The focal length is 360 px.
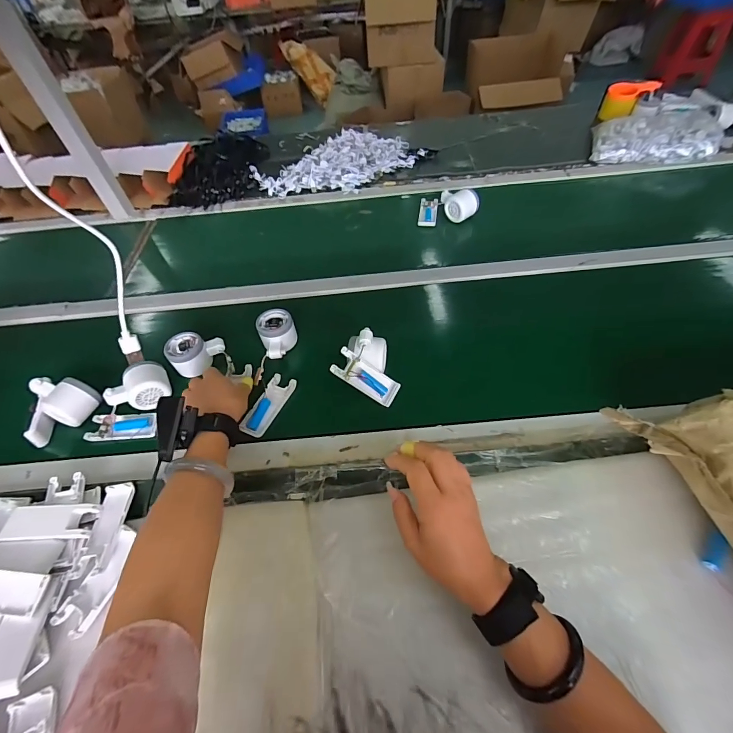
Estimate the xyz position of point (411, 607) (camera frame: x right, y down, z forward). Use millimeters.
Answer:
(48, 258, 385)

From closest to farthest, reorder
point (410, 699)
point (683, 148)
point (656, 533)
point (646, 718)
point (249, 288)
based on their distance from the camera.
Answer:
1. point (646, 718)
2. point (410, 699)
3. point (656, 533)
4. point (249, 288)
5. point (683, 148)

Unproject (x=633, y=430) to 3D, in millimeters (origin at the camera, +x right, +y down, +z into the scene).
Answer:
(298, 71, 403)

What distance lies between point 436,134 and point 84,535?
1217mm

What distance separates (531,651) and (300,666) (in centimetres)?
21.3

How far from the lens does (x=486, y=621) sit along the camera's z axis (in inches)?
12.14

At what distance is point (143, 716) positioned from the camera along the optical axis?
0.679 ft

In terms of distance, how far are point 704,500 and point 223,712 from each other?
0.495m

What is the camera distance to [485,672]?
0.347 metres

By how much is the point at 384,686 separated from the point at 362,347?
1.223ft

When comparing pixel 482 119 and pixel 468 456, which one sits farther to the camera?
pixel 482 119

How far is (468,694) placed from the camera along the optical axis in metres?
0.340

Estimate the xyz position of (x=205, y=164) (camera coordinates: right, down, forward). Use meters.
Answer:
(-0.447, -0.560, 1.001)

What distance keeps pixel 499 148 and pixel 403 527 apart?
104.5 centimetres

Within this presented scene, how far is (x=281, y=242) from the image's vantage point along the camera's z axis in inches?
35.04

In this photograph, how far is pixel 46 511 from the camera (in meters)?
0.438

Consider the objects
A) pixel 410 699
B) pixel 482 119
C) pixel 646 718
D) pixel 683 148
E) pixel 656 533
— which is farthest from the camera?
pixel 482 119

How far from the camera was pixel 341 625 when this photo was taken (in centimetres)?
37.3

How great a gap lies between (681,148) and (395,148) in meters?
0.683

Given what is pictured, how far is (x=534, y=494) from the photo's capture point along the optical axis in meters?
0.427

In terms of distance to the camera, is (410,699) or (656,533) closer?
(410,699)

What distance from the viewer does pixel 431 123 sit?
1.108m
